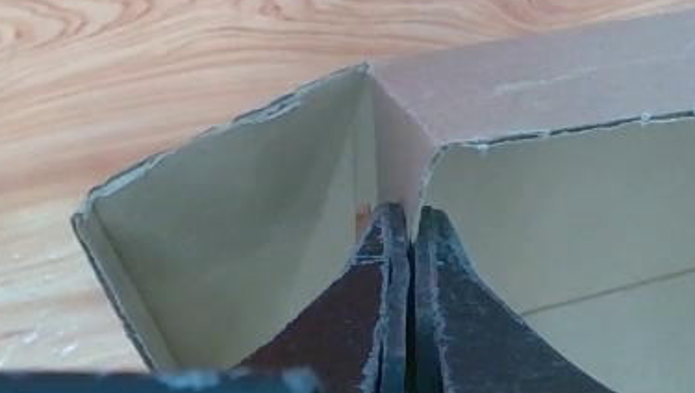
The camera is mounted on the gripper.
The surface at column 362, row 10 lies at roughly 36.6 cm from the camera.
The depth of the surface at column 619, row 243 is 29.3 cm.
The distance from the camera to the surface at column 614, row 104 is 13.8 cm.
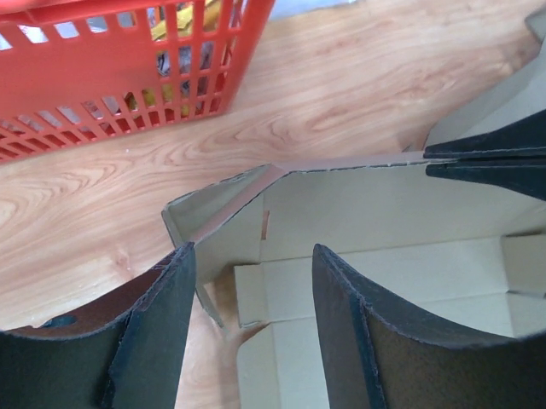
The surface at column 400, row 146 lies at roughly 41.5 cm from the camera.
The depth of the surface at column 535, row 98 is 45.0 cm.
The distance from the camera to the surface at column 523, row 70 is 45.5 cm.
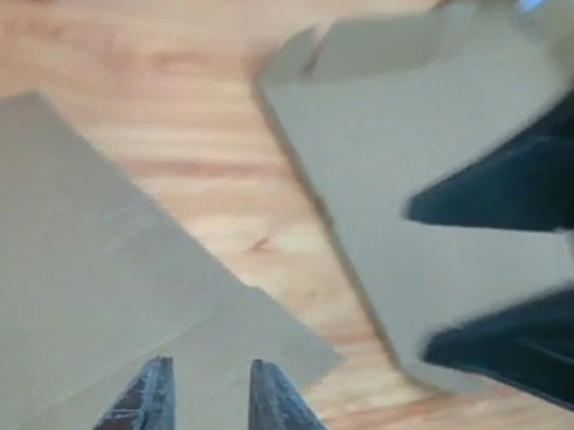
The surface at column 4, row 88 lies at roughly 52.8 cm from the camera.
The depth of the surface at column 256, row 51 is 69.6 cm.
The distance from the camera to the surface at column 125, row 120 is 57.7 cm.
